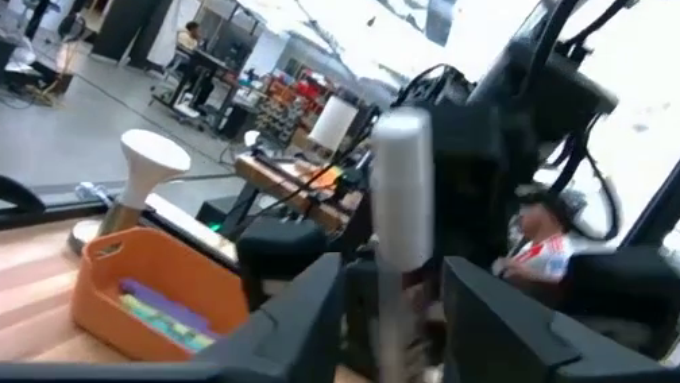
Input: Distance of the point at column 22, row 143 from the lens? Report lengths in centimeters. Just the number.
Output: 310
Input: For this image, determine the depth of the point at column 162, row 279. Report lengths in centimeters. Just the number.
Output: 58
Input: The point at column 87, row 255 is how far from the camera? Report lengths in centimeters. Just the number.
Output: 46
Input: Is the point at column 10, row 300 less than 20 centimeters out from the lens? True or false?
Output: False.
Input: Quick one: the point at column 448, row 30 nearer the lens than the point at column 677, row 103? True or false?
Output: False.
